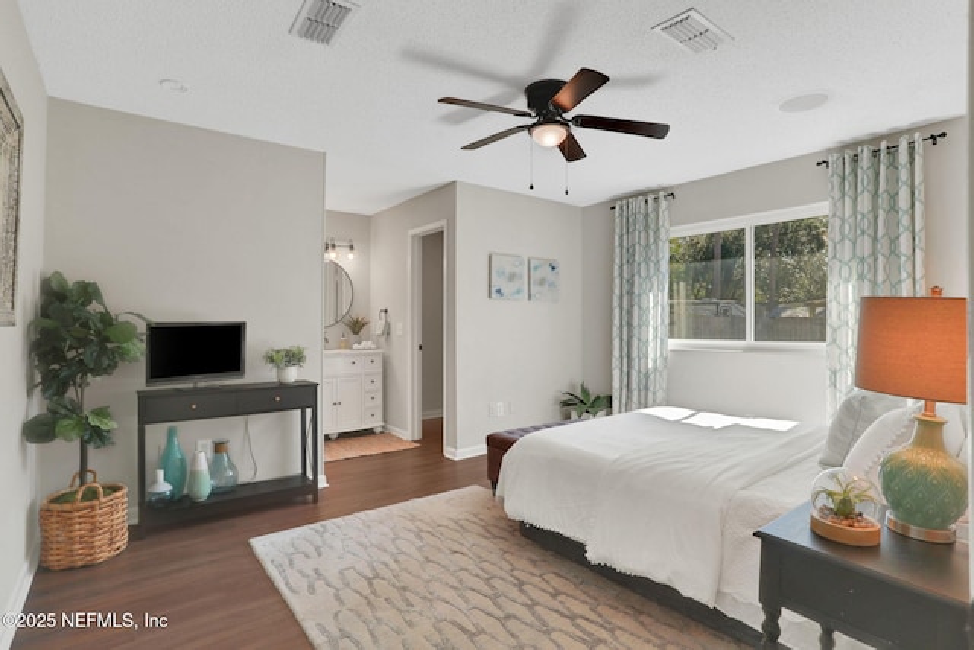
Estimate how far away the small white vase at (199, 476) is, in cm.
314.5
